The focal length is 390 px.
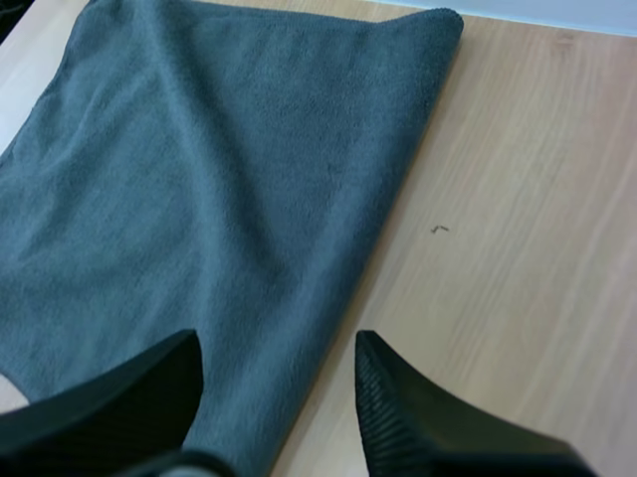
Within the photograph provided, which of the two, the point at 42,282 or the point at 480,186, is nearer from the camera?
the point at 480,186

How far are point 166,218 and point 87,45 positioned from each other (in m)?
0.23

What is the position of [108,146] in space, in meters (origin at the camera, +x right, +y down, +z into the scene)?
(-0.176, -0.078, 0.314)

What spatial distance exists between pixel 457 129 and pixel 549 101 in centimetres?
5.2

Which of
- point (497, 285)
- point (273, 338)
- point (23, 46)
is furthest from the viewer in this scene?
point (23, 46)

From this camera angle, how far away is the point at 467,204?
213 millimetres

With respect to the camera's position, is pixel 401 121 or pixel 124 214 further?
pixel 124 214

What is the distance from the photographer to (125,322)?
0.25 m

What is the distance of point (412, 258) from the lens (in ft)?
0.70

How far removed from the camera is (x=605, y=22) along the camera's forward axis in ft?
0.71

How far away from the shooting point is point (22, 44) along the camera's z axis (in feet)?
1.39

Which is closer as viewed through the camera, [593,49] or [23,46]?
[593,49]

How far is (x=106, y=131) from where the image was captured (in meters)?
0.32

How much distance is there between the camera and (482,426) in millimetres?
68

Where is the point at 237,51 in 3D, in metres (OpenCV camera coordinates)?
(-0.068, -0.152, 0.304)

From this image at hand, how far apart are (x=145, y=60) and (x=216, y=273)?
22.3 cm

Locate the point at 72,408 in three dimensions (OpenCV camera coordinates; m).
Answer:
(-0.047, 0.032, 0.072)

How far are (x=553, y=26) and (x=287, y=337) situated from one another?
24.5 cm

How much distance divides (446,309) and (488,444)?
14.4cm

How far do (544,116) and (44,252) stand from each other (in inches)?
14.19

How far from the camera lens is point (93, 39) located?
1.209ft

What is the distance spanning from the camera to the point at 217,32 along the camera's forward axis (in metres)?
0.32

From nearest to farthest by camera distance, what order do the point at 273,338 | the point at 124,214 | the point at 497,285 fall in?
the point at 497,285, the point at 273,338, the point at 124,214
